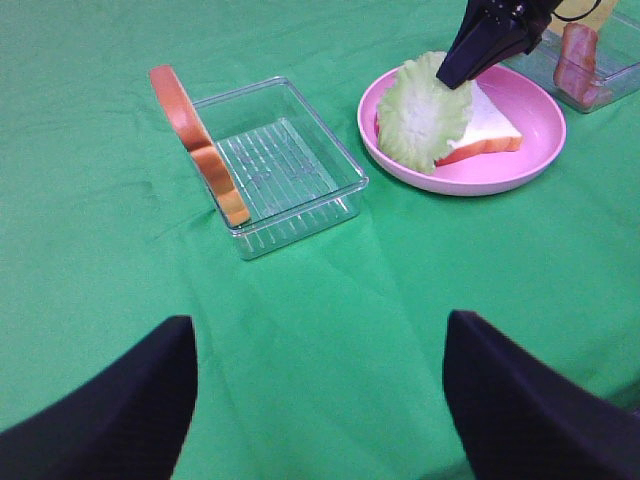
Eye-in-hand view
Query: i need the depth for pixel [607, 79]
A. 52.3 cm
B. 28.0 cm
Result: A.
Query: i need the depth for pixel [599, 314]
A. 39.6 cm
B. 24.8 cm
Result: A.
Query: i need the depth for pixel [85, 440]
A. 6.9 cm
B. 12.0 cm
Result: A.
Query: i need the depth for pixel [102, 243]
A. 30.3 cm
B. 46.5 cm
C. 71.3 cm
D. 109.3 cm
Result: B.
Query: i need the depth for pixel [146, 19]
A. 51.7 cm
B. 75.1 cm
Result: B.
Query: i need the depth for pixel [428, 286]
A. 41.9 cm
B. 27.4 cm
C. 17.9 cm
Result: A.
